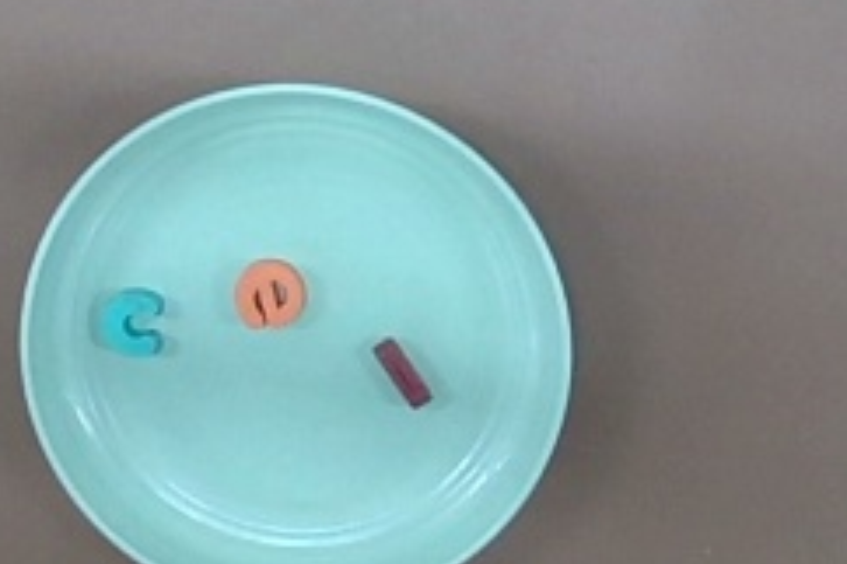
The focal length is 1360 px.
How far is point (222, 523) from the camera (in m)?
0.517
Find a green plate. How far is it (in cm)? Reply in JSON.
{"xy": [260, 464], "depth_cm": 51.5}
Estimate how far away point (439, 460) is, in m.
0.508
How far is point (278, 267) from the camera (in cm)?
49.8
